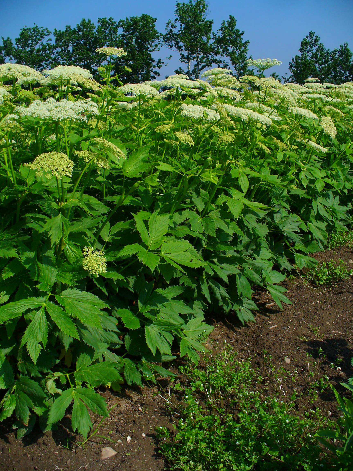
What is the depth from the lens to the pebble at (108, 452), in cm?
218.4
